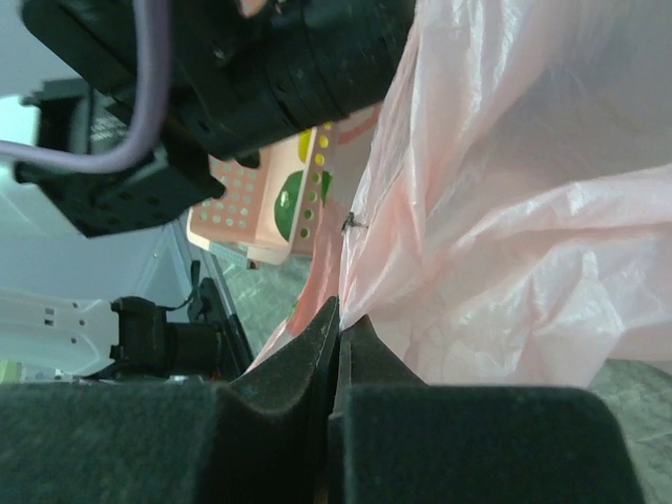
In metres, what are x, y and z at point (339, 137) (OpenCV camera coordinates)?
(0.004, -0.097, 0.383)

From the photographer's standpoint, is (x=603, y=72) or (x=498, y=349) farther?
(x=603, y=72)

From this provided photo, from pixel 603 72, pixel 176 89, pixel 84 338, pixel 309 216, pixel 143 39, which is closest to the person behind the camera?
pixel 143 39

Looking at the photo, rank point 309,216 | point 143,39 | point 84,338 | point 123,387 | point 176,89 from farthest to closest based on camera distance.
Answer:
point 84,338 → point 309,216 → point 176,89 → point 143,39 → point 123,387

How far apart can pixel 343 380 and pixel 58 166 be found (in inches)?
7.50

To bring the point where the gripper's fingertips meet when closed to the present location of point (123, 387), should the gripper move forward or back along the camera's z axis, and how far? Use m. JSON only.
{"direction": "back", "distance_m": 0.115}

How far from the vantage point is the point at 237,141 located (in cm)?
22.7

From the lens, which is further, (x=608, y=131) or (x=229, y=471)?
(x=608, y=131)

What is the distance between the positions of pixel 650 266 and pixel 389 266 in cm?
12.4

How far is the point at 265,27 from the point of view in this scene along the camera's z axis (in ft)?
0.664

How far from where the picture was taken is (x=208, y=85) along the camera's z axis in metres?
0.203

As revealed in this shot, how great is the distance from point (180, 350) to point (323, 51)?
0.425m

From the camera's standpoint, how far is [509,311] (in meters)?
0.187

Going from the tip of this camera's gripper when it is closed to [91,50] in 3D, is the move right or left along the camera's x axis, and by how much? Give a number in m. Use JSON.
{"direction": "left", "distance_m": 0.098}

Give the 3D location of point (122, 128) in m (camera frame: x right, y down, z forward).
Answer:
(-0.098, -0.057, 0.214)

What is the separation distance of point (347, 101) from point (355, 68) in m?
0.017

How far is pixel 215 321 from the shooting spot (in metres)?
0.577

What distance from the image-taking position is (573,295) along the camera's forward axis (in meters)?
0.188

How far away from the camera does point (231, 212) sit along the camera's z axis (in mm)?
531

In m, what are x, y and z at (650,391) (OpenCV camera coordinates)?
(0.167, 0.074, 0.230)

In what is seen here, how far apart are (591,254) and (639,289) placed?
24mm

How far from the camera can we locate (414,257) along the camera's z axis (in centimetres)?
14.1

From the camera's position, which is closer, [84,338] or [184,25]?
[184,25]

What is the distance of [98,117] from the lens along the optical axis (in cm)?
21.7

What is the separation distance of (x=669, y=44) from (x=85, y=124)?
296mm

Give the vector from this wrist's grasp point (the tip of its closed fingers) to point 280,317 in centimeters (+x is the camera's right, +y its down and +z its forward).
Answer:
(-6.1, 5.2, 34.5)

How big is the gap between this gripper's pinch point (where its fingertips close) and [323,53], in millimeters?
114
